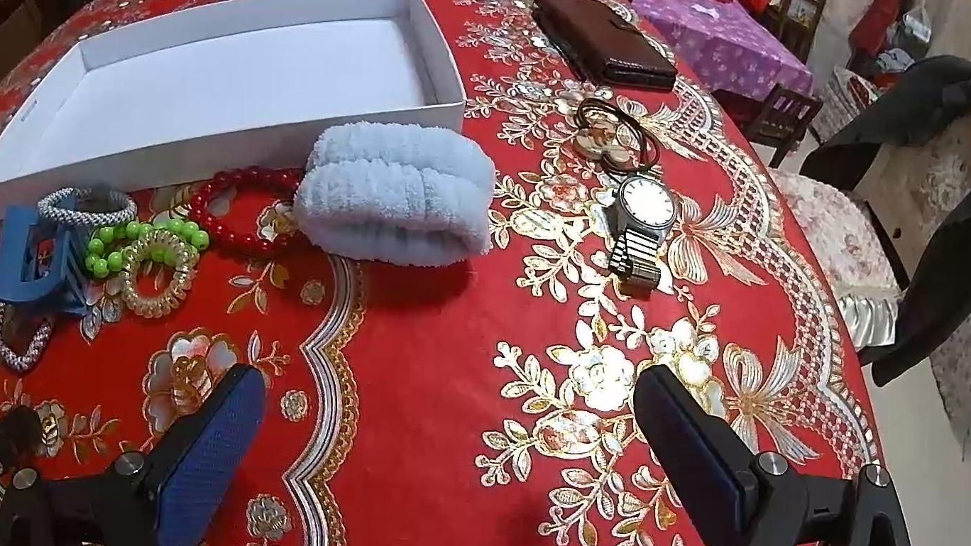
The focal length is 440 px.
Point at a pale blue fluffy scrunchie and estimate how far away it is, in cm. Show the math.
Location: (394, 193)
Edges: (299, 187), (490, 200)
Apparent size = √((490 - 299)² + (200 - 187)²) = 191 px
Actual size ≈ 7.5 cm
Depth = focal length · actual size / apparent size = 440 · 7.5 / 191 = 17.3 cm
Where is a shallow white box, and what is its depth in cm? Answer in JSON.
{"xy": [192, 94], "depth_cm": 26.9}
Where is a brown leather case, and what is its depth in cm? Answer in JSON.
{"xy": [607, 49], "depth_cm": 31.8}
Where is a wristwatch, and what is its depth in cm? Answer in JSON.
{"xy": [646, 206], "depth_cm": 21.1}
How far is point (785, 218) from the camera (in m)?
0.239
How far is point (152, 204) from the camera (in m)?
0.203
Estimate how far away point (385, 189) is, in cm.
15.9
